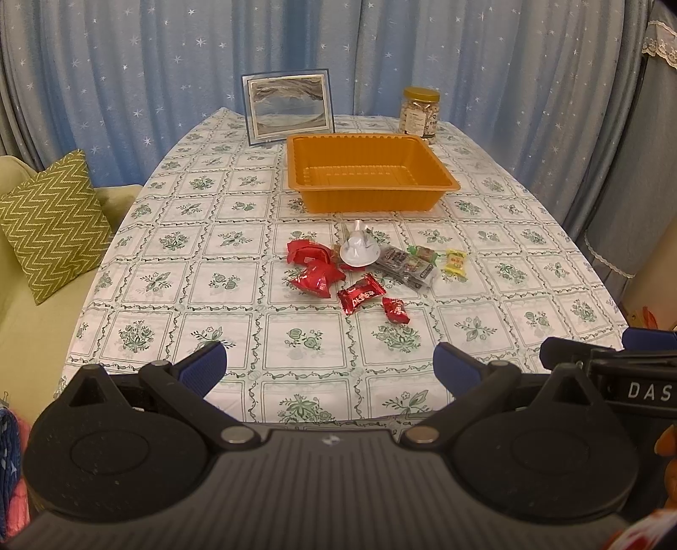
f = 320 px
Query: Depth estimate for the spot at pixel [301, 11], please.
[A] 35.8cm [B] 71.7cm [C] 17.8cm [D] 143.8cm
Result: B
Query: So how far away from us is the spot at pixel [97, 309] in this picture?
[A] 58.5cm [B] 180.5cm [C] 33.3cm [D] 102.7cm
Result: C
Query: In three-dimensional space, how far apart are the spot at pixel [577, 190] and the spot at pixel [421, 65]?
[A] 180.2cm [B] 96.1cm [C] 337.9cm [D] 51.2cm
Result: B
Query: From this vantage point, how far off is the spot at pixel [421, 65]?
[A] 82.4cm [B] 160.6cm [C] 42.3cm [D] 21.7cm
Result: A
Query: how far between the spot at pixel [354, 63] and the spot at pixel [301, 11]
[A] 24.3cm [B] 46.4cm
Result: A
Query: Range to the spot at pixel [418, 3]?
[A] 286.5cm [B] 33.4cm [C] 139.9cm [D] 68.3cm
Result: D
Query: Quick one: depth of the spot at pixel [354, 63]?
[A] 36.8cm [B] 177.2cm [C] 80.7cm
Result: C
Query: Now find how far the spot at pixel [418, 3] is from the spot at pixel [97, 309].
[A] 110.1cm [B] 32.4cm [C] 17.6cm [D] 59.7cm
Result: A
